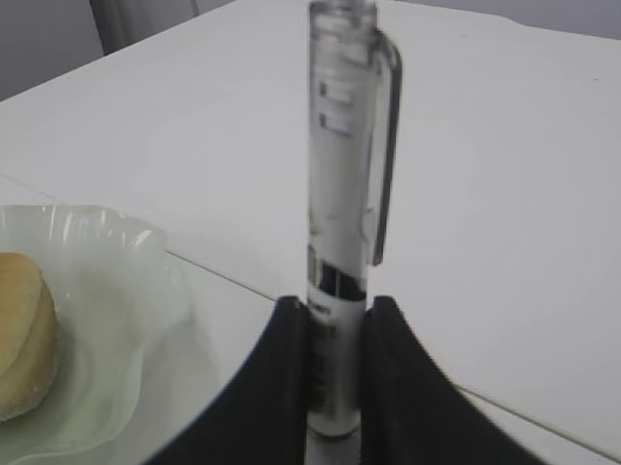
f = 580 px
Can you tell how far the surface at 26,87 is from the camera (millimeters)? Somewhere near 1259 millimeters.
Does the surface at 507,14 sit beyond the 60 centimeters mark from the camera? Yes
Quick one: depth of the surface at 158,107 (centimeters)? 63.6 centimeters from the camera.
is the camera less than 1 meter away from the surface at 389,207 Yes
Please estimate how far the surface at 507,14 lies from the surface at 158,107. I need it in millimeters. It's about 536 millimeters.
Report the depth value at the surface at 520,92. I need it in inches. I'd estimate 23.6 inches.
